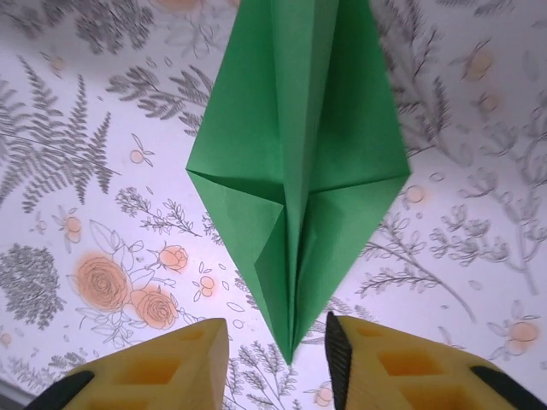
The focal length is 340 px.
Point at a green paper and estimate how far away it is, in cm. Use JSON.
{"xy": [331, 151], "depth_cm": 16.2}
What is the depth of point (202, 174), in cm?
16.9
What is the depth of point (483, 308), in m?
0.18
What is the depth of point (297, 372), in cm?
20.6
